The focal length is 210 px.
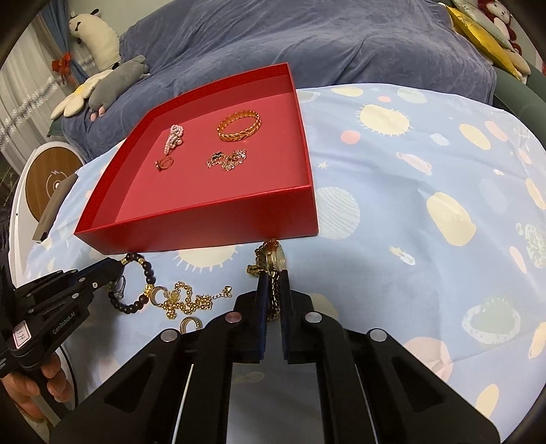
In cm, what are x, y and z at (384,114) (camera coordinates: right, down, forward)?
(13.5, -13.2, 20.7)

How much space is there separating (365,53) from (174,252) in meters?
0.78

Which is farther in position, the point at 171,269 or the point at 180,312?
the point at 171,269

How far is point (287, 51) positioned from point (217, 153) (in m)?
0.59

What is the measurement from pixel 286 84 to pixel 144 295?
30.3 centimetres

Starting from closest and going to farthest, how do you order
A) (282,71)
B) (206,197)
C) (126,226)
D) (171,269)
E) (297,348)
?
(297,348)
(126,226)
(171,269)
(206,197)
(282,71)

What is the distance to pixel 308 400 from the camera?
8.7 centimetres

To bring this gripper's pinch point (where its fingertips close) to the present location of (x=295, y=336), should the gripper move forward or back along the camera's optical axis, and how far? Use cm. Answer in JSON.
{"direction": "back", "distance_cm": 5.9}

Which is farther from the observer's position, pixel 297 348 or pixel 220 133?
pixel 220 133

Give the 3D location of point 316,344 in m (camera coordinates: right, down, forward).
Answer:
(0.016, 0.045, 0.067)

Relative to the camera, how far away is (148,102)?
0.66m

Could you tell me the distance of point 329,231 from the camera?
145mm

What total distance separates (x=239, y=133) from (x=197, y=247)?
13.7 centimetres

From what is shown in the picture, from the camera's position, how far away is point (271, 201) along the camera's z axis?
0.361 feet

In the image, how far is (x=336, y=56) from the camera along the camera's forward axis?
0.51m

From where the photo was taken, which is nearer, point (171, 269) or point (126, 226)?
point (126, 226)

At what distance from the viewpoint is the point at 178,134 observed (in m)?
0.27

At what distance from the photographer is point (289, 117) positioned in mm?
226

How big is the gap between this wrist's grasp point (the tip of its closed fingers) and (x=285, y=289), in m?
0.03

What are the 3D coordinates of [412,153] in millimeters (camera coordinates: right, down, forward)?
(135, -66, 164)

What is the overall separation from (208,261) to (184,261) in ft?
0.07

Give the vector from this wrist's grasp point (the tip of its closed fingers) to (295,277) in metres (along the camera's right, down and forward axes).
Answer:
(0.013, -0.001, 0.003)

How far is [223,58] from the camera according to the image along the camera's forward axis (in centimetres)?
58.1

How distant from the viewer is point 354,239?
0.14 m

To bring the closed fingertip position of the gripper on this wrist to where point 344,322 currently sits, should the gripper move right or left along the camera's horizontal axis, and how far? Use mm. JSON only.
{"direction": "right", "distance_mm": 41}

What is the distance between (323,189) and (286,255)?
6.3 cm

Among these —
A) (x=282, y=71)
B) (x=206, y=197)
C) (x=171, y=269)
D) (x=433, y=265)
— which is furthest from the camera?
(x=282, y=71)
